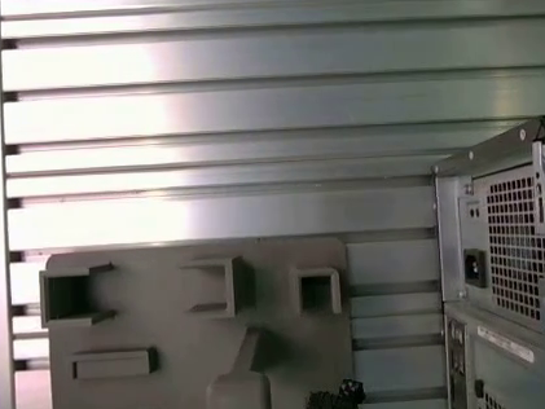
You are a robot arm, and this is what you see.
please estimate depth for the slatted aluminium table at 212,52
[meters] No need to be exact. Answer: Estimated at 0.39 meters.
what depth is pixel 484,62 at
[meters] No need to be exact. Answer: Roughly 0.38 meters.
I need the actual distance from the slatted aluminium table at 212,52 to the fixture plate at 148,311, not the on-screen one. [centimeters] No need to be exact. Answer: It comes to 20 centimeters.
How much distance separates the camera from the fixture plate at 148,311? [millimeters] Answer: Its depth is about 373 millimeters.
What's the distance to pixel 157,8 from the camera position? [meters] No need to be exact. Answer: 0.39 meters.
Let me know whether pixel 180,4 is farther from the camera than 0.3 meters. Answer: Yes
